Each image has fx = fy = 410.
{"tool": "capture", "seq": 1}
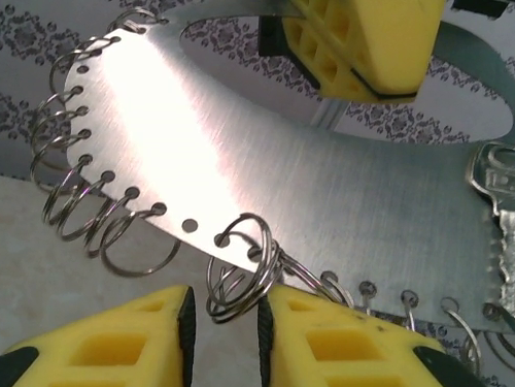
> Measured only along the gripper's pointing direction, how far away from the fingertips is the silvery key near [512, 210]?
Around 19 millimeters forward.
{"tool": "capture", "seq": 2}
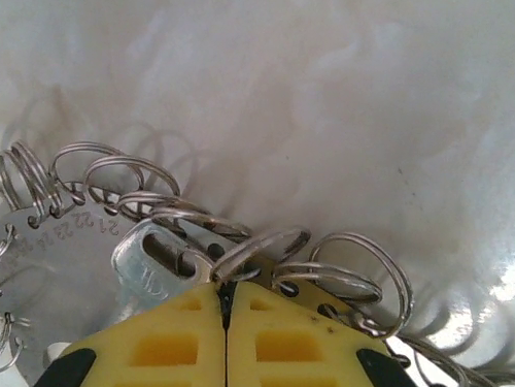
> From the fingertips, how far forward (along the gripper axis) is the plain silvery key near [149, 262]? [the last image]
It's 12 millimeters.
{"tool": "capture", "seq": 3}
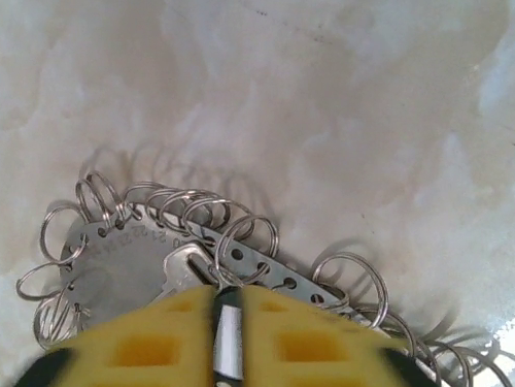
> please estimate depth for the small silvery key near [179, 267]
It's roughly 141 millimeters from the lens.
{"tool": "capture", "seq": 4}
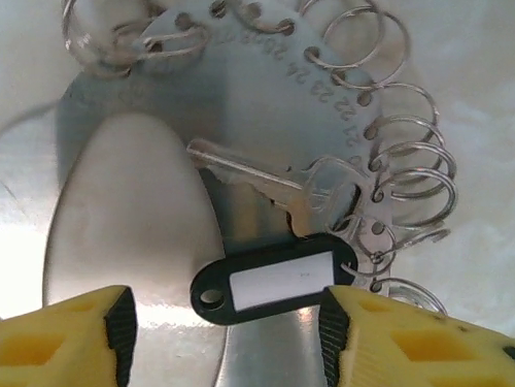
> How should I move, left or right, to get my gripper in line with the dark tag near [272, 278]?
I'm going with right.
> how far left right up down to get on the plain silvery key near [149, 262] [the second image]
Roughly 20 millimeters to the left and 3 millimeters up.
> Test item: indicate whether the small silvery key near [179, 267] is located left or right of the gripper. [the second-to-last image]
Looks like left.
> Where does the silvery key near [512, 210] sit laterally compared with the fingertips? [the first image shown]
75 millimeters to the right to line up with the silvery key near [512, 210].
